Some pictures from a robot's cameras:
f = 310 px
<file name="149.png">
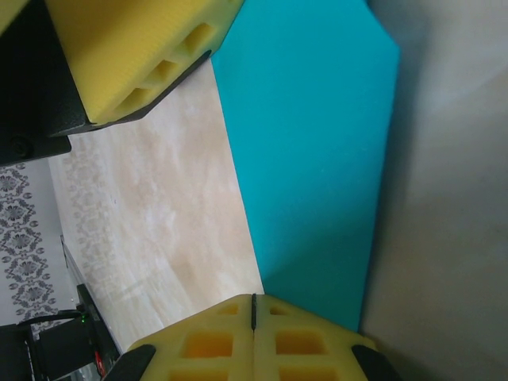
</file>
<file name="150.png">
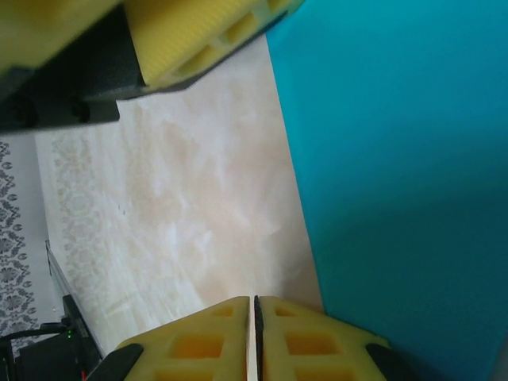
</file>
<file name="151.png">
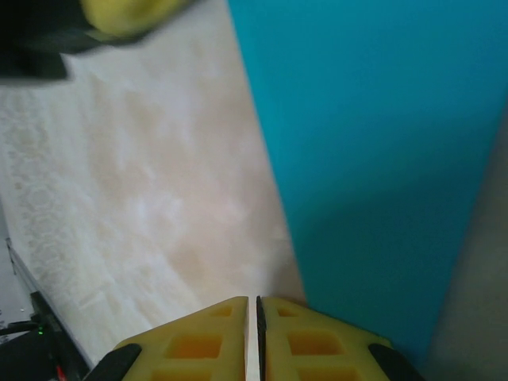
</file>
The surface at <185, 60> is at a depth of 0.100 meters.
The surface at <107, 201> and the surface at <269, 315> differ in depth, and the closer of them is the surface at <269, 315>.
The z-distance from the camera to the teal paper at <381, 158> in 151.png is 0.063 meters.
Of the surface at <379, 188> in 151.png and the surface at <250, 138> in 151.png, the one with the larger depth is the surface at <250, 138> in 151.png.
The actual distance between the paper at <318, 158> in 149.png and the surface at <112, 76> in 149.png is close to 0.053 meters.
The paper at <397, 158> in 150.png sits 0.062 meters from the camera.
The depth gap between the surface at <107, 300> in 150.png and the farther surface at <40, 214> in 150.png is 0.315 meters.
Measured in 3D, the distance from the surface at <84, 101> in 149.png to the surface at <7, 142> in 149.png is 0.022 meters.
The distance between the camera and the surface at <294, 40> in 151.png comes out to 0.071 meters.
